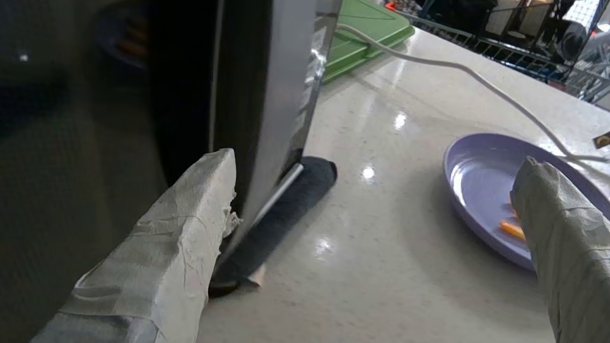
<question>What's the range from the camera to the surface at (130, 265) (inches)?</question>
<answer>~3.3 inches</answer>
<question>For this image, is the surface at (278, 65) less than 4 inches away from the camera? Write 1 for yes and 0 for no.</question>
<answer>0</answer>
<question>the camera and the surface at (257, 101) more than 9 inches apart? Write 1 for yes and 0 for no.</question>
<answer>0</answer>
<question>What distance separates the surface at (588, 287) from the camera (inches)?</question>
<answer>~3.2 inches</answer>
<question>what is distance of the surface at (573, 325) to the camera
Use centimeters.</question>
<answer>~8.4 centimeters</answer>
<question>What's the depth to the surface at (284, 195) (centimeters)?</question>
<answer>~31.5 centimeters</answer>
